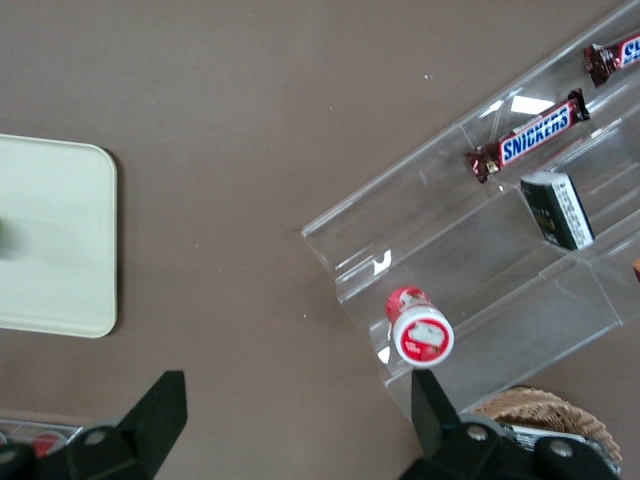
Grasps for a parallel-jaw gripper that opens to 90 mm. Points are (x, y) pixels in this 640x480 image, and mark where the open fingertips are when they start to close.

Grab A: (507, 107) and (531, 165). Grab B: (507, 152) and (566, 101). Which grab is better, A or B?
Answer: A

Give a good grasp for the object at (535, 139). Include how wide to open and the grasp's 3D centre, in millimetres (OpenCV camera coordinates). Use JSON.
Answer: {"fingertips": [[509, 118], [528, 155]], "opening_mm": 51, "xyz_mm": [235, -125, 463]}

